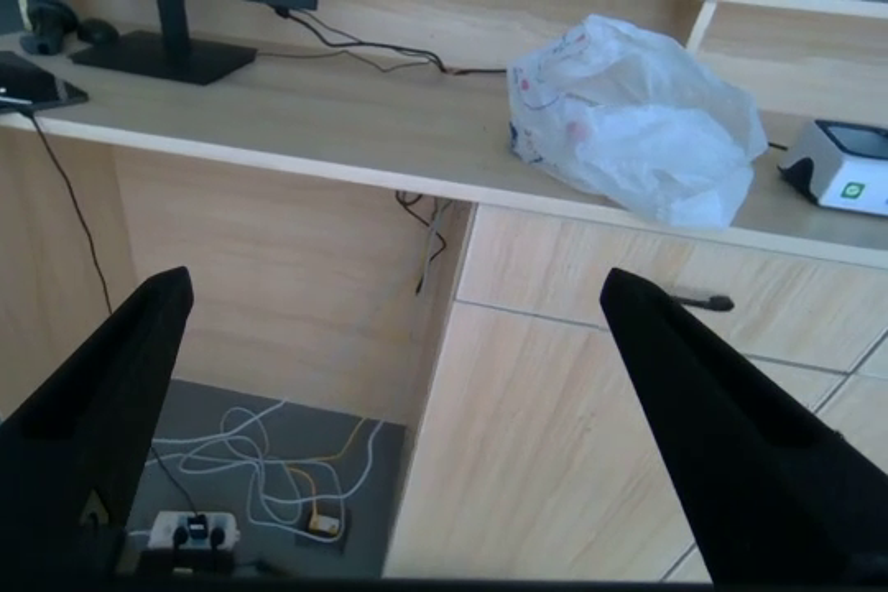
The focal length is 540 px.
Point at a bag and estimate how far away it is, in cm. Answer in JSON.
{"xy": [640, 107], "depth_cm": 48.8}
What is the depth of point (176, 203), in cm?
116.1
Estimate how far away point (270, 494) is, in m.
1.28
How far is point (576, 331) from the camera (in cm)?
63.6
